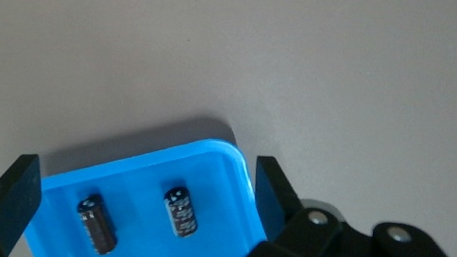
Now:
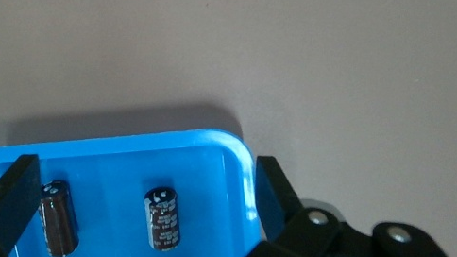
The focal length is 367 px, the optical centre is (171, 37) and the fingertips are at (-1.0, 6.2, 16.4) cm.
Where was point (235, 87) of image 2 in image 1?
[223, 99]
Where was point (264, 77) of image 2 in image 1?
[246, 90]
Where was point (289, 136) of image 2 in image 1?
[274, 136]
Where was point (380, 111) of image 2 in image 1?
[347, 108]
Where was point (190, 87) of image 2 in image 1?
[187, 104]
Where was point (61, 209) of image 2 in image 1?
[100, 217]
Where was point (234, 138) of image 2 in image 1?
[229, 144]
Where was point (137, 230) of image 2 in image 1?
[163, 225]
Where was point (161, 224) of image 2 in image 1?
[180, 217]
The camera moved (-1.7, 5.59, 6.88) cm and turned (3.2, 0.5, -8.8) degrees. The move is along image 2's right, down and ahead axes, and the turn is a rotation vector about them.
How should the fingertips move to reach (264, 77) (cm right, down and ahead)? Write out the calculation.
In image 1: (246, 90)
Lens distortion: small
With the camera's turn undone = (246, 90) rotated by (-3.2, -0.5, 8.8) degrees = (233, 122)
Disparity in y = 122 - 77 = 45 px
Pixels from centre = 122 - 37 = 85 px
Depth = (focal length × move down - pixels from centre × move ahead) / disparity = (367 × 5.59 - 85 × 6.88) / 45 = (2051.53 - 584.8) / 45 = 1466.73 / 45 = 32.6 cm
Right of the camera = (x - centre x) × depth / focal length = (264 - 171) × 32.6 / 367 = 8.3 cm
Down from the camera = (y - centre y) × depth / focal length = (77 - 37) × 32.6 / 367 = 3.6 cm
Offset = (right, down, depth) - fingertips = (8.3, 3.6, 32.6) - (-1.0, 6.2, 16.4) = (9.3, -2.6, 16.2) cm
If I closed now, would that point be between the fingertips? no
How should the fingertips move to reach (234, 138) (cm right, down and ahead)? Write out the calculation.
In image 1: (229, 144)
Lens distortion: small
With the camera's turn undone = (229, 144) rotated by (-3.2, -0.5, 8.8) degrees = (208, 174)
Disparity in y = 174 - 138 = 36 px
Pixels from centre = 174 - 37 = 137 px
Depth = (focal length × move down - pixels from centre × move ahead) / disparity = (367 × 5.59 - 137 × 6.88) / 36 = (2051.53 - 942.56) / 36 = 1108.97 / 36 = 30.8 cm
Right of the camera = (x - centre x) × depth / focal length = (234 - 171) × 30.8 / 367 = 5.3 cm
Down from the camera = (y - centre y) × depth / focal length = (138 - 37) × 30.8 / 367 = 8.5 cm
Offset = (right, down, depth) - fingertips = (5.3, 8.5, 30.8) - (-1.0, 6.2, 16.4) = (6.3, 2.3, 14.4) cm
If I closed now, would that point be between the fingertips? no
